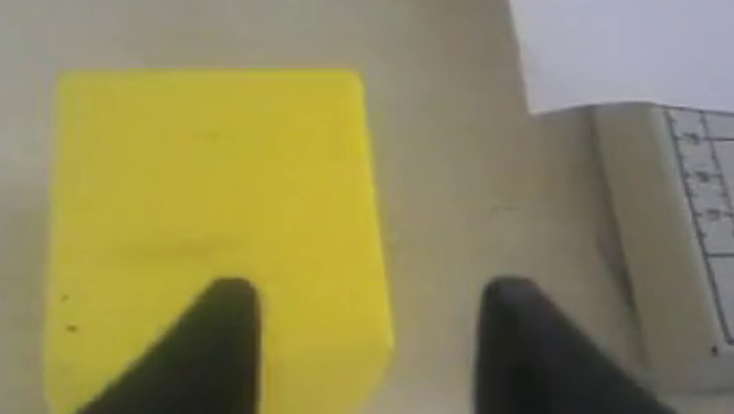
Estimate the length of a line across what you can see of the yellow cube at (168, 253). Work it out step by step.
Real size ≈ 6.1 cm
Edge pixels: (50, 253), (383, 253)
Apparent size = 383 - 50 = 333 px
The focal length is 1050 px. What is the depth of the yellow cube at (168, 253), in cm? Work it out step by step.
Distance from the camera = focal length · real size / apparent size = 1050 · 6.1 / 333 = 19.2 cm
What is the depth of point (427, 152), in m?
0.28
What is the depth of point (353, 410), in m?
0.23
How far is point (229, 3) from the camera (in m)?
0.30
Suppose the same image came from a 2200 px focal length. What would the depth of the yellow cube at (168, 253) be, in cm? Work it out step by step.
Distance from the camera = focal length · real size / apparent size = 2200 · 6.1 / 333 = 40.3 cm
